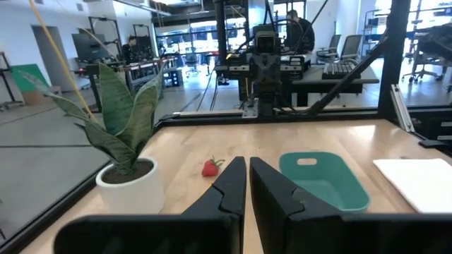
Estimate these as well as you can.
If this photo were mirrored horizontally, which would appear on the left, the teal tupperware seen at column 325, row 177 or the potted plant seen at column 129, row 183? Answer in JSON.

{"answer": "the teal tupperware"}

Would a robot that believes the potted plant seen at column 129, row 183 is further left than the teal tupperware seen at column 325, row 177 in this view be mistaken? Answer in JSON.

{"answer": "no"}

